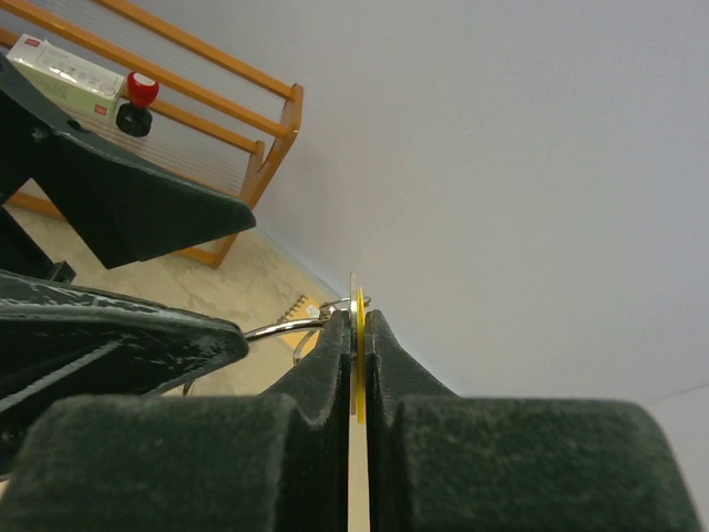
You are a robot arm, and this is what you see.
Input: In this picture, how far from the camera is the spot at pixel (152, 491) in mm? Number only.
Output: 30
Input: In this picture, how far from the camera is the spot at pixel (567, 303) in mm? Number only.
Output: 676
Input: In this picture, how far from the camera is the spot at pixel (253, 85) in mm? Number only.
Output: 574
Input: In this picture, how far from the camera is the spot at pixel (192, 84) in mm? Number only.
Output: 467
Input: In this picture, how far from the camera is the spot at pixel (420, 175) in mm? Number only.
Output: 655
Input: In this picture, how far from the camera is the spot at pixel (589, 326) in mm? Number only.
Output: 683
Input: Give the depth of the spot at pixel (656, 289) relative to the camera. Answer in mm. Number only.
Output: 612
